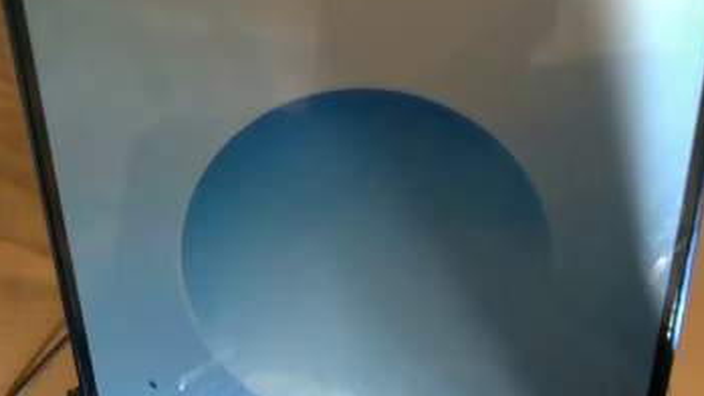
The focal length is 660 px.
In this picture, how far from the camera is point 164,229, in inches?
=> Somewhere near 3.0 in.
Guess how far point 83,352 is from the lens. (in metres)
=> Its depth is about 0.083 m.
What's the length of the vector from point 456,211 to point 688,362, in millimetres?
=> approx 785 mm
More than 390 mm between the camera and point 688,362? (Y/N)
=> Y
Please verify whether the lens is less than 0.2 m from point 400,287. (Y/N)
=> Y
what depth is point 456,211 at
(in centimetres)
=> Roughly 7.3 cm from the viewpoint.
